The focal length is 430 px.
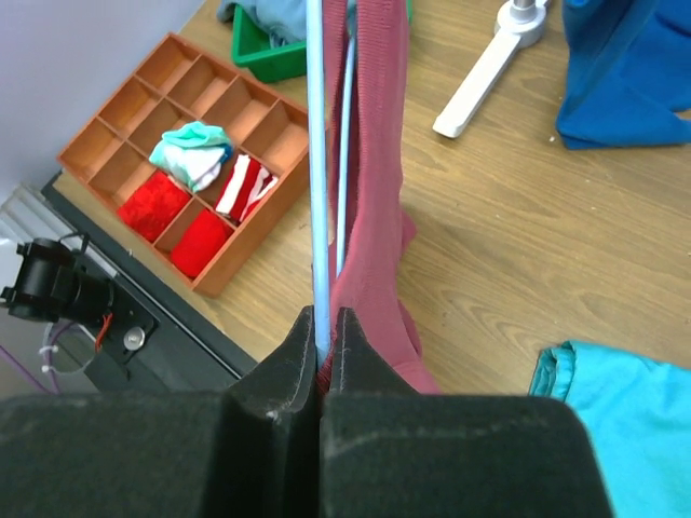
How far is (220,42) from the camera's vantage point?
0.68 m

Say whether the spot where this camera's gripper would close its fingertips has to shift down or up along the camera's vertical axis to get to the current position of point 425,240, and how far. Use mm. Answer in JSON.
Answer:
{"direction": "up", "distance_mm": 44}

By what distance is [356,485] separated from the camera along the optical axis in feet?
0.10

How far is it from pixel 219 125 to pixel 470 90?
0.34m

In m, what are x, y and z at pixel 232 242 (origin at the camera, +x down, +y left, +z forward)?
(-0.023, 0.136, 0.499)

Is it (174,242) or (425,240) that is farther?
(174,242)

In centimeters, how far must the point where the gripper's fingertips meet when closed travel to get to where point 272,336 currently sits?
36.9

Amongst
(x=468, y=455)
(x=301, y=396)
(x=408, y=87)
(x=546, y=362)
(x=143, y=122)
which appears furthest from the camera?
(x=143, y=122)

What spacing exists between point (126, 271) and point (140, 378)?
154 mm

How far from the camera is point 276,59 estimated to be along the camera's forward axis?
0.57m

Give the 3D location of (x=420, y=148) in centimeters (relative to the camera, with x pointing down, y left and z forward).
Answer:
(-14.1, -9.0, 52.8)

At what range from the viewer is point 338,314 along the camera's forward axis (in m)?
0.14

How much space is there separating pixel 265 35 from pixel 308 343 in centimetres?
66.7

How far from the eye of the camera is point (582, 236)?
44.7 cm

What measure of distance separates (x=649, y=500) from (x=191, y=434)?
1.466 ft

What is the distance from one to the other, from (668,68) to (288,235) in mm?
474

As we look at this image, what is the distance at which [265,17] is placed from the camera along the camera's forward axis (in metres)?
0.58

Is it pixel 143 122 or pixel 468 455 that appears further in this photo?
pixel 143 122

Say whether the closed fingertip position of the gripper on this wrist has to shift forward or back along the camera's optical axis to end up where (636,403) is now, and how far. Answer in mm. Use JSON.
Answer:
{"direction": "forward", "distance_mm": 216}

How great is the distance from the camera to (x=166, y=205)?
0.53 m

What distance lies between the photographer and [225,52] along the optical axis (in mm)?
674

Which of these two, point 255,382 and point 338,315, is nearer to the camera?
point 255,382

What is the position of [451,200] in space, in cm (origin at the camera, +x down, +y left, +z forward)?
(-7.2, -12.1, 49.7)

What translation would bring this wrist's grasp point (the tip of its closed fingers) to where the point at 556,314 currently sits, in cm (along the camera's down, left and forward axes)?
(3.5, -21.8, 28.1)

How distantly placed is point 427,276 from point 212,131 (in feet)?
1.03

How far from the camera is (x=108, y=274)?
59.4 cm

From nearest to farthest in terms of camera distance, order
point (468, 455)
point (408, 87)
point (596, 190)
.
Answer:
1. point (468, 455)
2. point (596, 190)
3. point (408, 87)
